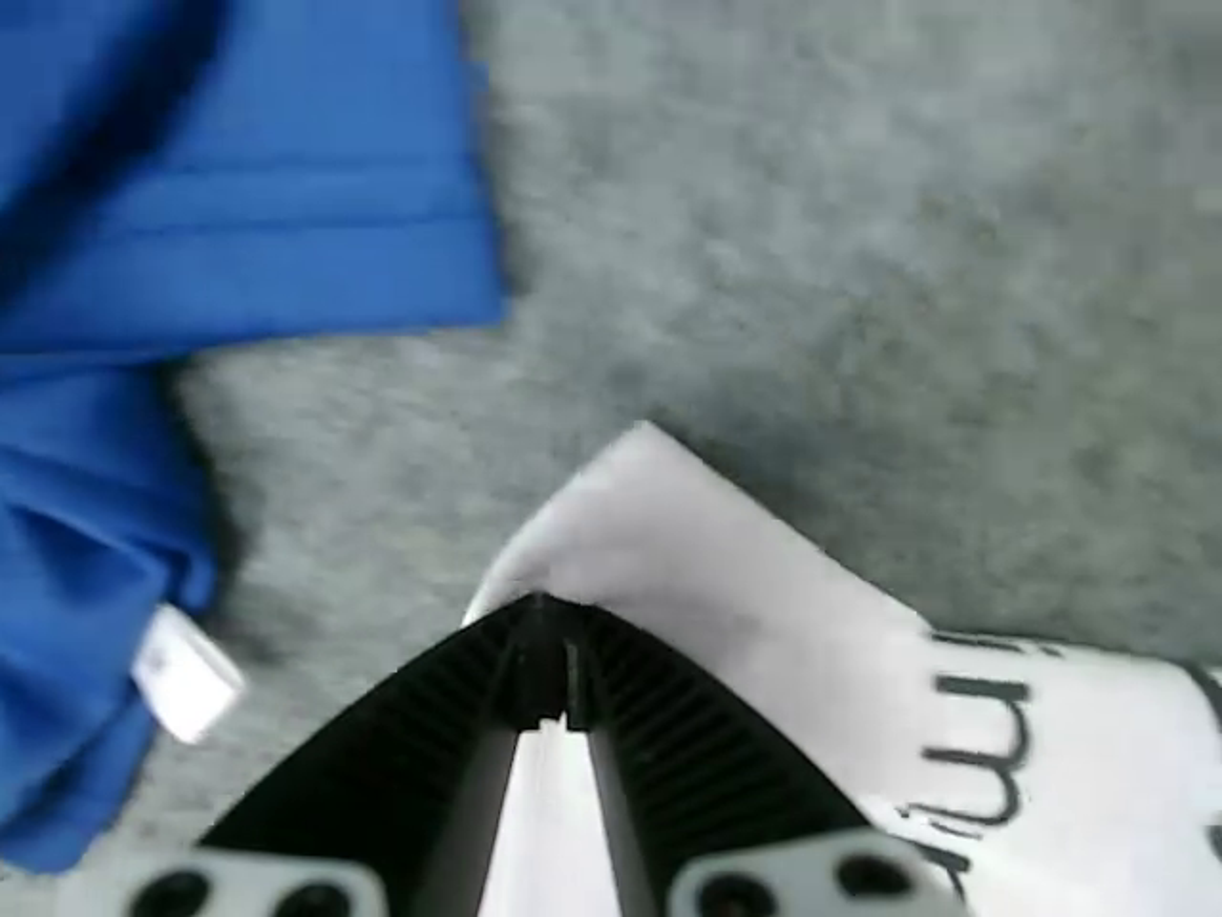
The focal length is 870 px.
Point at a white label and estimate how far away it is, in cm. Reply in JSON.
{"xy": [188, 679], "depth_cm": 11.6}
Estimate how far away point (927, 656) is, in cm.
12.2
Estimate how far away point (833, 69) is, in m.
0.084
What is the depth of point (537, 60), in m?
0.085
